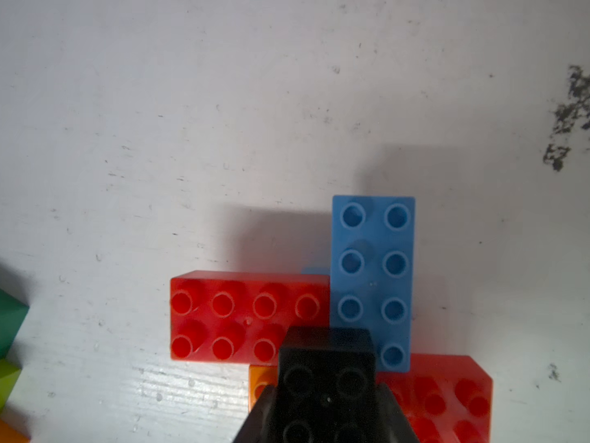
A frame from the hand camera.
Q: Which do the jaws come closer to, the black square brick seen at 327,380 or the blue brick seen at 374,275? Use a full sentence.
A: When the black square brick seen at 327,380 and the blue brick seen at 374,275 are compared by distance to the fingertips, the closer is the black square brick.
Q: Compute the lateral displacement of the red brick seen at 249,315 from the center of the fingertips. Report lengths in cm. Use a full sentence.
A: I need to move sideways to line up with the red brick seen at 249,315, and the move is 3.1cm to the left.
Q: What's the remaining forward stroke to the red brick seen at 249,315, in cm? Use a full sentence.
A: The along-axis distance from the fingertips to the red brick seen at 249,315 works out to 2.3cm.
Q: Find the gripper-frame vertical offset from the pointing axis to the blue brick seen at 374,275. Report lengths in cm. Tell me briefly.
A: You'd move 3.2cm up.
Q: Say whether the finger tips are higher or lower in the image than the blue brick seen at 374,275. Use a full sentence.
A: In the image, the finger tips appear lower than the blue brick seen at 374,275.
